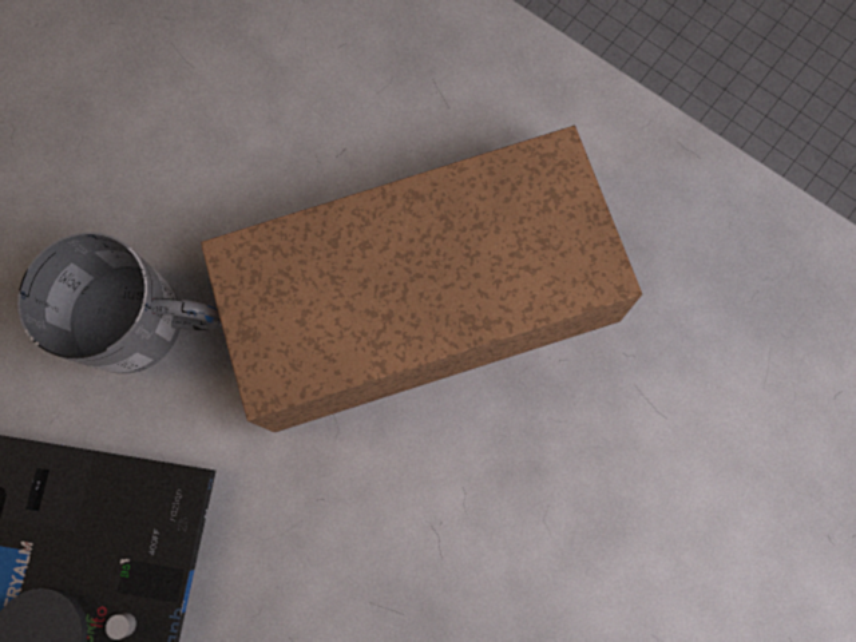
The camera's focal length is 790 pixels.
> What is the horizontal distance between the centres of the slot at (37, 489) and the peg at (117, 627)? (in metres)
0.098m
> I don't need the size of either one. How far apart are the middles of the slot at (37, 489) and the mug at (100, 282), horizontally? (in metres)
0.115m
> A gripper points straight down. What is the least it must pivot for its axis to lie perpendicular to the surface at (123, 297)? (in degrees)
0°
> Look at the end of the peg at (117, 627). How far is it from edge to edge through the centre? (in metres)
0.013m
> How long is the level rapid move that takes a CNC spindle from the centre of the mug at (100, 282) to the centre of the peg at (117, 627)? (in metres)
0.185m
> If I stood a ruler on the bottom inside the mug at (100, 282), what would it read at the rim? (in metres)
0.060m
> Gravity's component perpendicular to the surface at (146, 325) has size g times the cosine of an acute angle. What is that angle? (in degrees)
89°
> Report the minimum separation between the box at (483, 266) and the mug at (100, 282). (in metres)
0.004m
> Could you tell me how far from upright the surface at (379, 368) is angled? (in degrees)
89°
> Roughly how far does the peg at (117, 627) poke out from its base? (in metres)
0.010m
